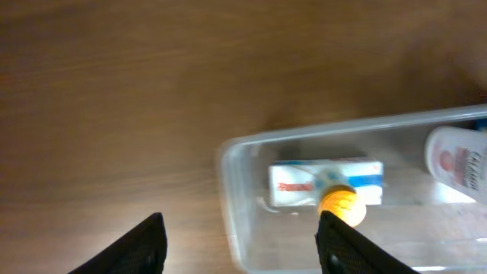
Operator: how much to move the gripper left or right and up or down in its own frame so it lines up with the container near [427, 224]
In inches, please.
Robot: You'd move 9 in right and 6 in down.
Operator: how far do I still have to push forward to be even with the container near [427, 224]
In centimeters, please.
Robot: Estimated 15 cm.
